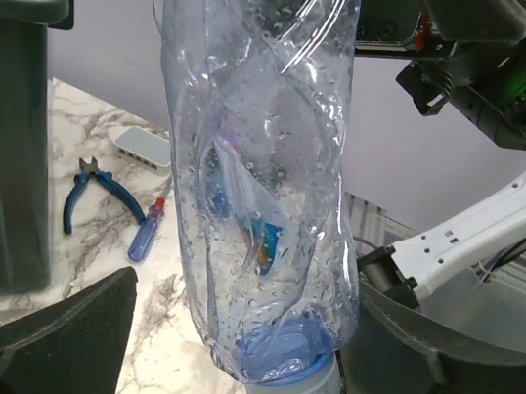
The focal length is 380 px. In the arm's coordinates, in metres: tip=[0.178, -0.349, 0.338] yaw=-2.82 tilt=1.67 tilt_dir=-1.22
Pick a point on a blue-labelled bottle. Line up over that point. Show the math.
Blue-labelled bottle: at (258, 65)
Where the gripper would land: below the image
Error right in the image ≈ -0.016 m
Error up in the image ≈ -0.018 m, ignoring height (the point only appears above the landing spot because of the viewpoint)
Image right, in the arm's axes = (cos(yaw), sin(yaw)) = (cos(-2.82), sin(-2.82)) = (-0.949, -0.316)
Image up, in the arm's axes = (-sin(yaw), cos(yaw)) = (0.316, -0.949)
Move = error right × image right + error up × image up = -0.016 × (-0.949, -0.316) + (-0.018) × (0.316, -0.949) = (0.009, 0.022) m
Goal = tip + move = (0.178, -0.349) + (0.009, 0.022) = (0.187, -0.327) m
Distance to move = √(0.009² + 0.022²) = 0.024 m
Already lined up (within 0.02 m)? 0.024 ≥ 0.02, so no
